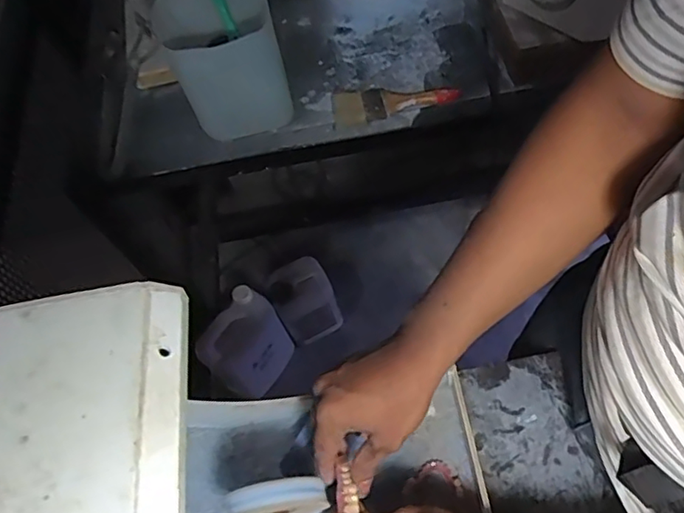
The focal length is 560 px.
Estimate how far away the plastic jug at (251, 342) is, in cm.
130.0
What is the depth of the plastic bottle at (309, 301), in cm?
138.5
